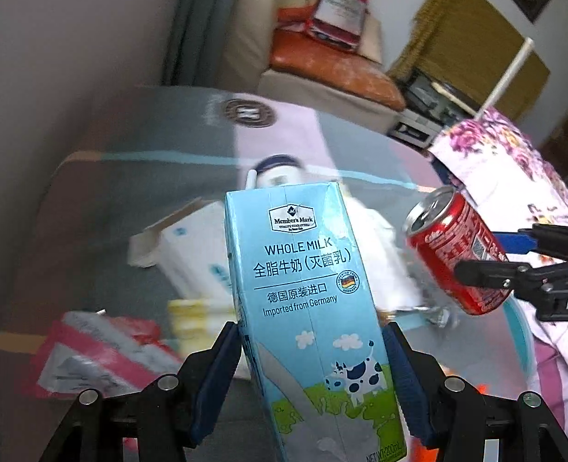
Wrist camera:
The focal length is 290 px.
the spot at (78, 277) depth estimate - 184 millimetres
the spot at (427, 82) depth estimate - 1574 millimetres
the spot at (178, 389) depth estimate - 71 millimetres
